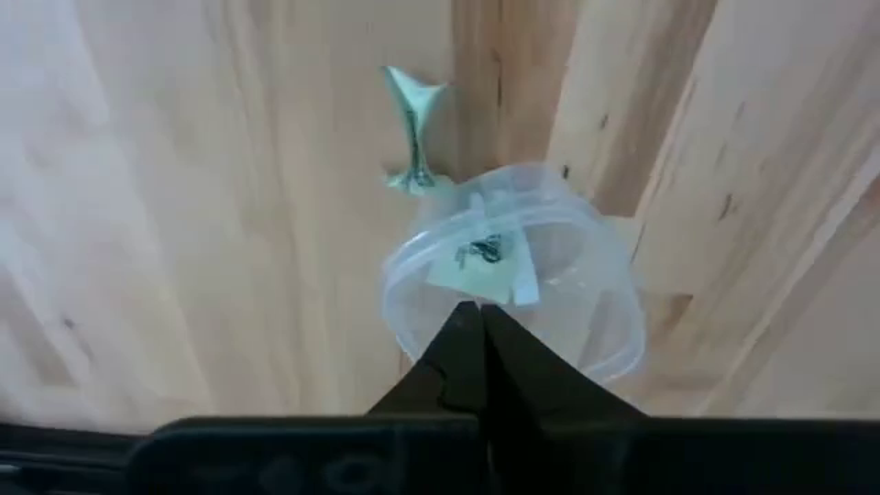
Prompt: How far are the gripper fingertips from the crumpled sachet at (414, 131)?
Options: 9.8 cm | 31.1 cm | 55.2 cm | 17.5 cm
Response: 9.8 cm

